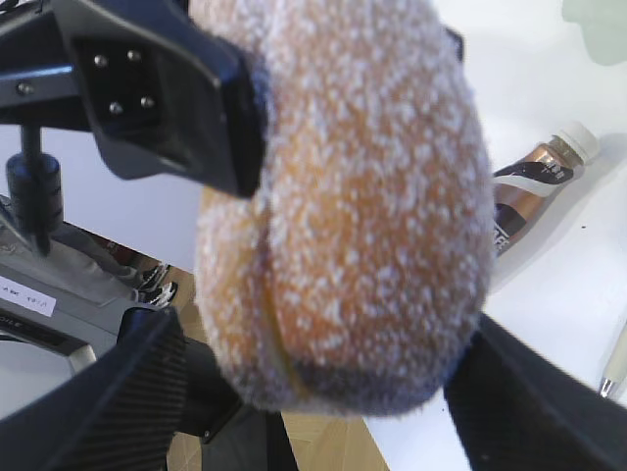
The surface at column 506, row 76 has a depth from the camera of fifty-one centimetres.
The surface at column 489, row 408 appears at a camera distance of nine centimetres.
From the viewpoint of this photo, the surface at column 478, row 387 is ten centimetres away.
Looking at the surface at column 573, row 61 and the surface at column 141, row 436, the one further back is the surface at column 573, row 61.
The surface at column 73, row 413 is at a depth of seven centimetres.
